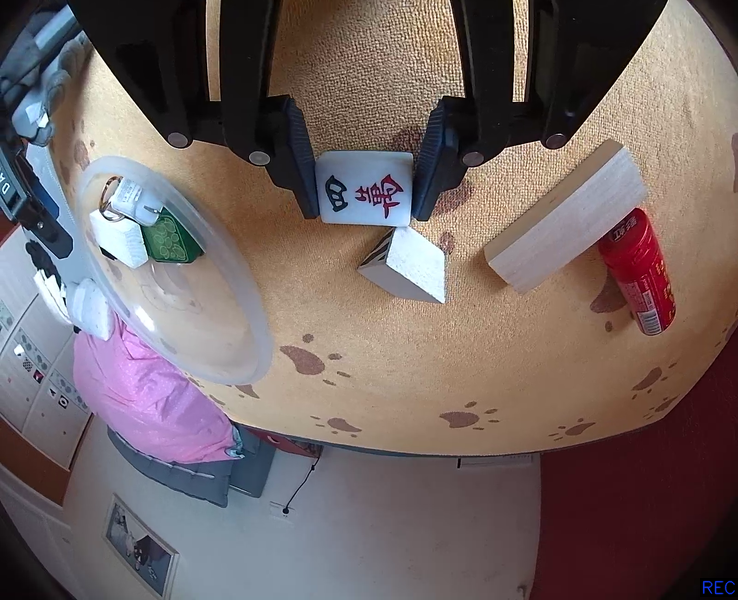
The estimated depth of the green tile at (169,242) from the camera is 151 mm.
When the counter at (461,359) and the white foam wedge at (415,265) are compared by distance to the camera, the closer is the white foam wedge.
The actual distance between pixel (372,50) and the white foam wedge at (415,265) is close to 93 mm.
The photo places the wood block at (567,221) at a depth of 100 mm.
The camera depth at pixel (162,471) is 1223 mm.
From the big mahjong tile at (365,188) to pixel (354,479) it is 1608 mm.
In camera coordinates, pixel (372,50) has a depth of 85 mm.
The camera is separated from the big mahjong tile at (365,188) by 106 mm.
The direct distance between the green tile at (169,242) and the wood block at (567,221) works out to 223 mm.
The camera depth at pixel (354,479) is 1290 mm.
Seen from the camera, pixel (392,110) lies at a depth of 102 mm.
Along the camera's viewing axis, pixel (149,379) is 848 mm out.
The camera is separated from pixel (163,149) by 128 mm.
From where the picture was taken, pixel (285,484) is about 1322 mm away.
